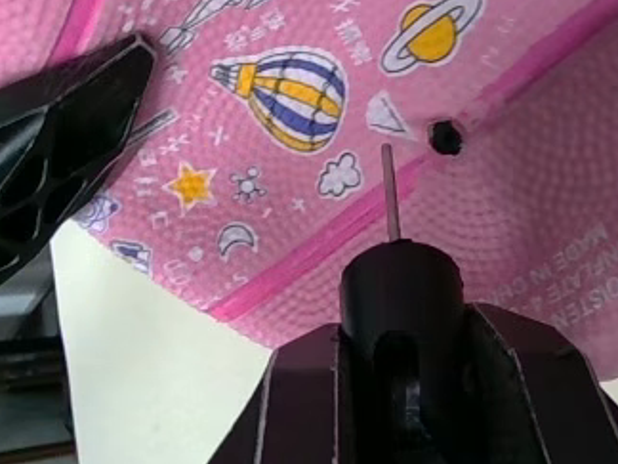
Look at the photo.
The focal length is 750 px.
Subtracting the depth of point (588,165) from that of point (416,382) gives -3.8 cm.
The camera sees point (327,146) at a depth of 14.1 cm.
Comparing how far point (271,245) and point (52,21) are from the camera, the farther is point (271,245).
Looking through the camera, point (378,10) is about 12.5 cm away.
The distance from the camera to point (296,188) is 14.6 cm.
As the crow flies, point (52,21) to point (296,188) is 5.2 cm.
